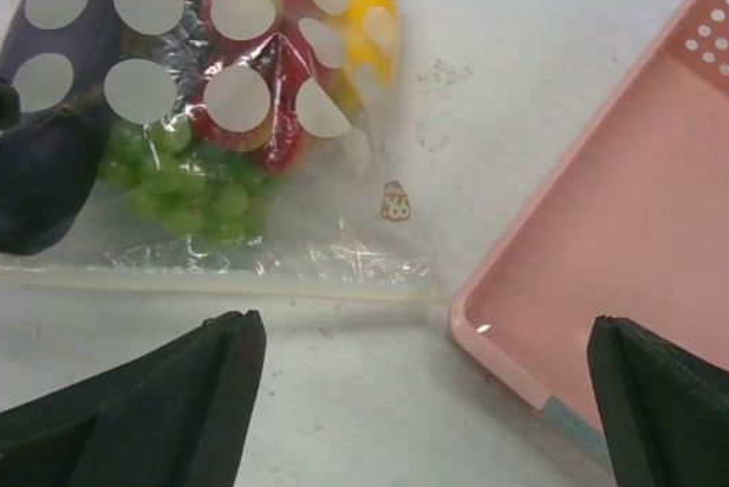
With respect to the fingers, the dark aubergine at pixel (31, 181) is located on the left.
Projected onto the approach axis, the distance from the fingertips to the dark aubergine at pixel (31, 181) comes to 10.3 cm.
